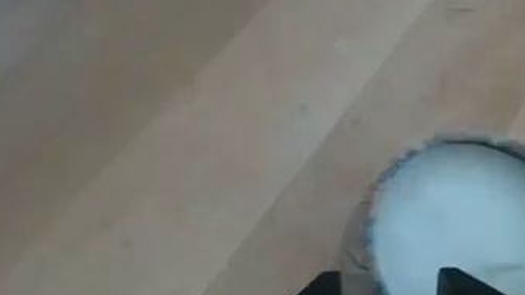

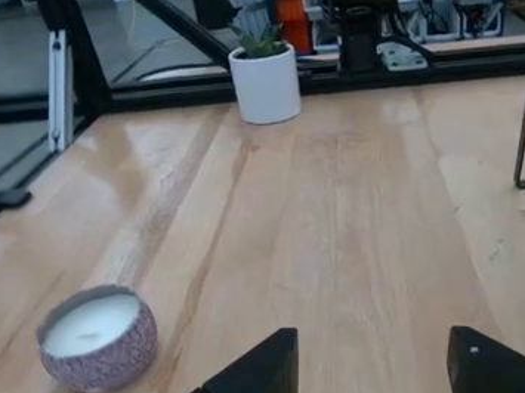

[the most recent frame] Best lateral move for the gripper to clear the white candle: right.
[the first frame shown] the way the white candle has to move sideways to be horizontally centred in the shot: left.
